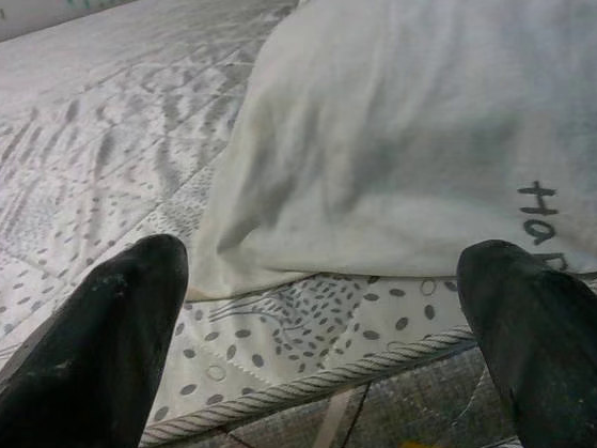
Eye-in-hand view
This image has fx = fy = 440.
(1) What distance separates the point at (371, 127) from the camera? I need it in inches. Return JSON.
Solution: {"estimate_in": 9}
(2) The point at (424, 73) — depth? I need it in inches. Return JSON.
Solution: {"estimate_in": 8}
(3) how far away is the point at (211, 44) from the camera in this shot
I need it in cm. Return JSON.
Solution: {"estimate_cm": 70}
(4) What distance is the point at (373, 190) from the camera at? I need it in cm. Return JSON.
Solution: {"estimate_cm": 24}
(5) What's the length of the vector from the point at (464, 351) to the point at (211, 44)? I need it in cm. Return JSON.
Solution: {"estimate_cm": 64}
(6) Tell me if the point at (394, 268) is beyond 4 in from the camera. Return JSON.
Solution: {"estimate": true}
